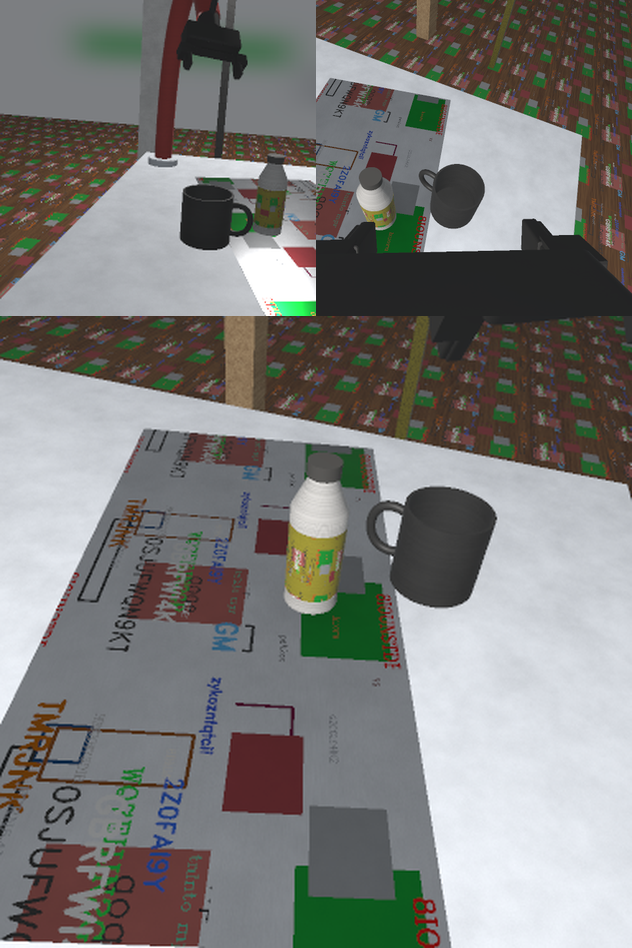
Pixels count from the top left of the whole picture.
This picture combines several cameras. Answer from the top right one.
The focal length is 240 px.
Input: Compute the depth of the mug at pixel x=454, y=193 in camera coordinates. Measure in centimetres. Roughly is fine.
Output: Roughly 49 cm.
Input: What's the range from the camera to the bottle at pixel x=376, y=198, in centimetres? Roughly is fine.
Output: Roughly 34 cm.
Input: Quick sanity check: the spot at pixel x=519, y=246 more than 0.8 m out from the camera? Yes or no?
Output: No.
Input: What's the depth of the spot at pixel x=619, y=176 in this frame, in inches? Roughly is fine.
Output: Roughly 57 in.
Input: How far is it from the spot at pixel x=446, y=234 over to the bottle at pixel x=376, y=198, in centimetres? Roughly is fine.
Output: Roughly 16 cm.
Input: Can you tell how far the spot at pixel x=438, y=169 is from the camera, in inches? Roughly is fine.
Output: Roughly 21 in.
